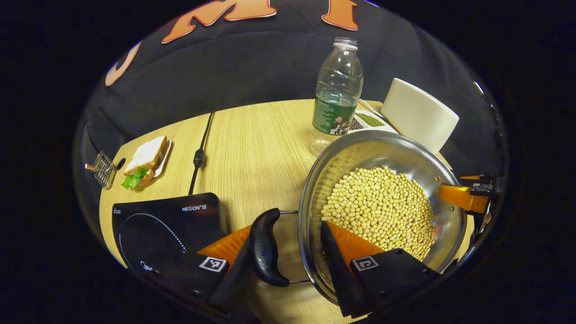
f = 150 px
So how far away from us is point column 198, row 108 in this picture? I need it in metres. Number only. 0.358
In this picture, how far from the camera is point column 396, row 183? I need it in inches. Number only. 6.9
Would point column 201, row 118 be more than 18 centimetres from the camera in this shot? Yes.
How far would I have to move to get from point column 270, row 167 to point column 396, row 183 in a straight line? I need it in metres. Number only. 0.204
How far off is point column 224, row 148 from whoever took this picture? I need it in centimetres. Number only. 25.5
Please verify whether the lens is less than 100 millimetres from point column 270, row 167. No.
